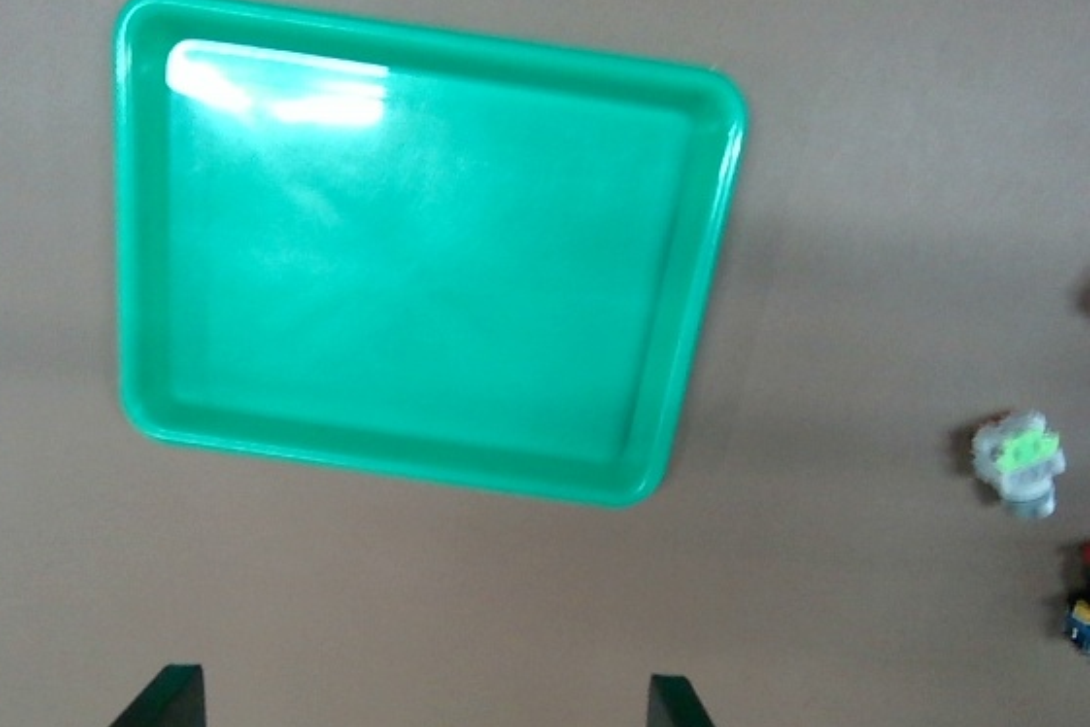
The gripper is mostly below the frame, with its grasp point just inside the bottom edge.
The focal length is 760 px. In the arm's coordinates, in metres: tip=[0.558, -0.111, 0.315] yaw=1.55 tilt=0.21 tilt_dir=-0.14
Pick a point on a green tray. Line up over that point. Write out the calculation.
Green tray: at (430, 249)
Spot straight below the gripper: (469, 380)
Error right in the image ≈ -0.022 m
Error up in the image ≈ 0.082 m
Image right, in the arm's axes = (cos(yaw), sin(yaw)) = (cos(1.55), sin(1.55)) = (0.021, 1.000)
Image up, in the arm's axes = (-sin(yaw), cos(yaw)) = (-1.000, 0.021)
Move = error right * image right + error up * image up = -0.022 * (0.021, 1.000) + 0.082 * (-1.000, 0.021) = (-0.082, -0.020) m
Goal = tip + move = (0.558, -0.111) + (-0.082, -0.020) = (0.476, -0.131) m
Distance to move = sqrt((-0.082)^2 + (-0.020)^2) = 0.084 m
Lined up to begin with (within 0.02 m)? 0.084 >= 0.02, so no
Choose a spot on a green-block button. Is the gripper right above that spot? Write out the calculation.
Green-block button: at (1019, 459)
Spot straight below the gripper: (469, 380)
Error right in the image ≈ 0.330 m
Error up in the image ≈ -0.047 m
Image right, in the arm's axes = (cos(yaw), sin(yaw)) = (cos(1.55), sin(1.55)) = (0.021, 1.000)
Image up, in the arm's axes = (-sin(yaw), cos(yaw)) = (-1.000, 0.021)
Move = error right * image right + error up * image up = 0.330 * (0.021, 1.000) + (-0.047) * (-1.000, 0.021) = (0.054, 0.329) m
Goal = tip + move = (0.558, -0.111) + (0.054, 0.329) = (0.612, 0.218) m
Distance to move = sqrt(0.054^2 + 0.329^2) = 0.333 m
Lined up (within 0.02 m)? 0.333 >= 0.02, so no
